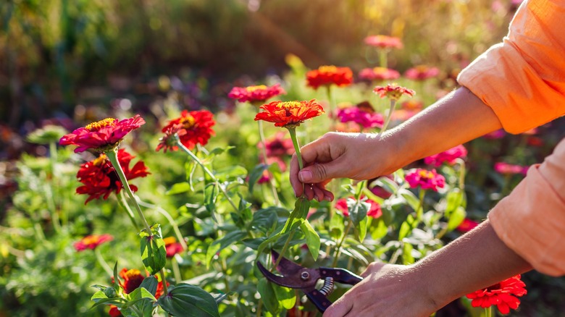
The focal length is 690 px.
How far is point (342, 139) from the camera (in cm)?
76.6
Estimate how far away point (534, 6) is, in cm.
77.0
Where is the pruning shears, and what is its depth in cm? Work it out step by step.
Position in the image: (308, 279)
Edge pixels: (257, 266), (359, 281)
Apparent size = sqrt((359 - 257)^2 + (281 - 266)^2) = 103 px
Physical size ≈ 11.9 cm
Distance from the camera = focal length * physical size / apparent size = 690 * 11.9 / 103 = 79.7 cm
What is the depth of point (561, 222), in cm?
60.5
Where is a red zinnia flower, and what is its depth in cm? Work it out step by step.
Position in the image: (101, 134)
Edge pixels: (60, 144), (144, 121)
Apparent size = sqrt((144 - 60)^2 + (144 - 121)^2) = 87 px
Physical size ≈ 8.7 cm
Distance from the camera = focal length * physical size / apparent size = 690 * 8.7 / 87 = 69.0 cm
